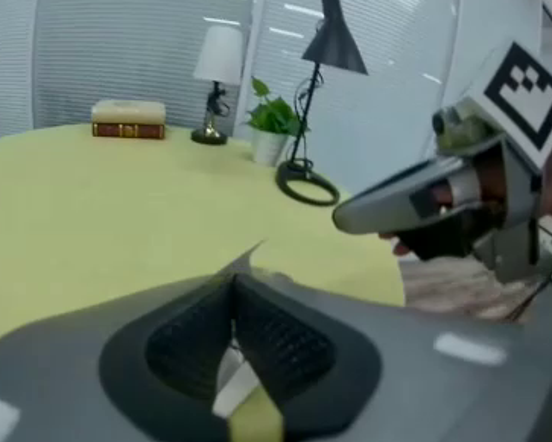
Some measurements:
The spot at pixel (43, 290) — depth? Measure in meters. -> 0.163 meters.
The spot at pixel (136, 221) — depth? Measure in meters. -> 0.297 meters.
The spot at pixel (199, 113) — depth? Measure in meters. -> 0.882 meters.
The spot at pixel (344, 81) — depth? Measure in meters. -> 0.894 meters.
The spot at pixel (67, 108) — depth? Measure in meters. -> 0.711 meters.
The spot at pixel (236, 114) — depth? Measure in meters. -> 0.917 meters.
